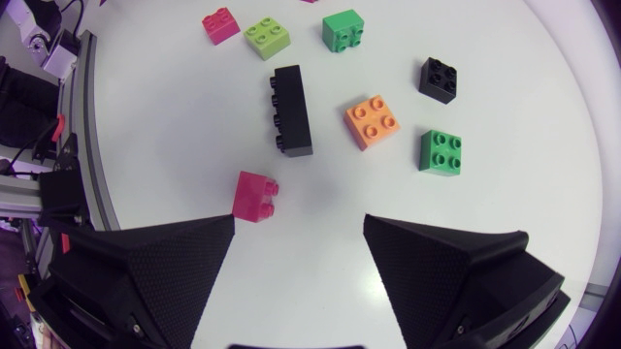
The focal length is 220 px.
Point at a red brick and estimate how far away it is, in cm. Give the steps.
Pixel: (254, 195)
Edges: (250, 221), (260, 174)
Size in pixels = sqrt((260 - 250)**2 + (221 - 174)**2) = 48 px
Actual size ~ 3.2 cm
Distance from the camera = focal length * actual size / size in pixels = 220 * 3.2 / 48 = 14.7 cm
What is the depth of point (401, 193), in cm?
16.4
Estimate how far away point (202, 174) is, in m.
0.178
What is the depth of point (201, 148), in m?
0.181
